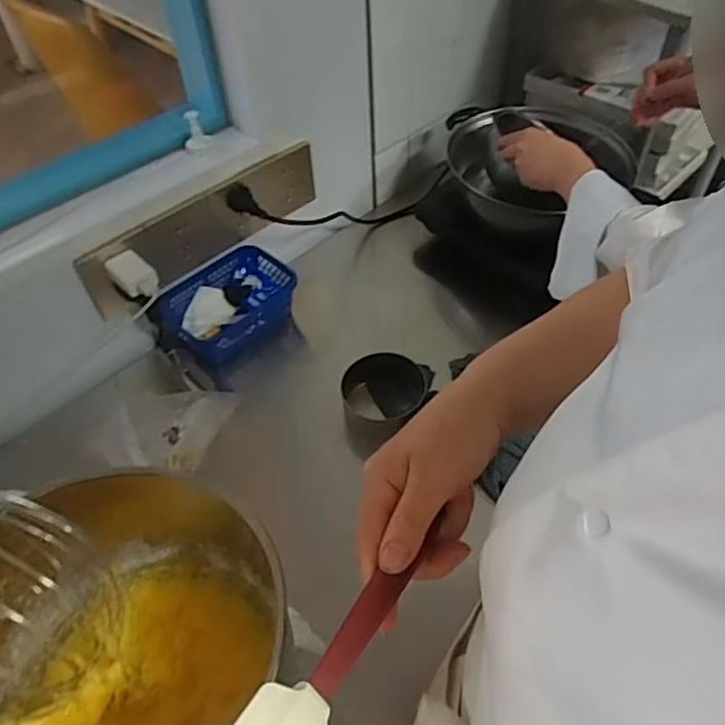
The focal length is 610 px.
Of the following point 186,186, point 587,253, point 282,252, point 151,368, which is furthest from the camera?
point 282,252

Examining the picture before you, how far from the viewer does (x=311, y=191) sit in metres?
0.897

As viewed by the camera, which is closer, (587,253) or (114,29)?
(587,253)

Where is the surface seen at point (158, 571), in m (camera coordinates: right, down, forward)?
(-0.171, 0.178, 0.534)

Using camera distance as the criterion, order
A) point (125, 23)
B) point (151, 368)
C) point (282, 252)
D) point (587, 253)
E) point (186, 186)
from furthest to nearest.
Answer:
point (125, 23)
point (282, 252)
point (151, 368)
point (186, 186)
point (587, 253)

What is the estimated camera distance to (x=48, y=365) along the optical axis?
0.743 metres

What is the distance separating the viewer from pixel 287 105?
3.450 feet

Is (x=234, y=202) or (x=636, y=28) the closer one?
(x=234, y=202)

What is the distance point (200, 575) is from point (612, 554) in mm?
408

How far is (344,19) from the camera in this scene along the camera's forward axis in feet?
2.937

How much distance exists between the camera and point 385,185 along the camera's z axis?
40.65 inches

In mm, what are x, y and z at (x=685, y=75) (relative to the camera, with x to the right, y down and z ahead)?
(414, -366, 758)

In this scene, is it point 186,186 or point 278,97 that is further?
point 278,97

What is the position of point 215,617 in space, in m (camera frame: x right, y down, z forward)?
(-0.122, 0.216, 0.526)

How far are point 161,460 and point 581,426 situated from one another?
51.0 centimetres

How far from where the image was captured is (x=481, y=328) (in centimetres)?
100.2

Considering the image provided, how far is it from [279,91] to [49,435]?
62.4 cm

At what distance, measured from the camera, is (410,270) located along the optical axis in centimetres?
101.1

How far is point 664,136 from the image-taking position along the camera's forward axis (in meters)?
0.972

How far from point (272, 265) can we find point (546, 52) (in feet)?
2.042

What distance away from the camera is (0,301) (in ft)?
2.229

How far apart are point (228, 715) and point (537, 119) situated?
34.38 inches

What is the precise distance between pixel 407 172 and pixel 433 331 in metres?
0.276
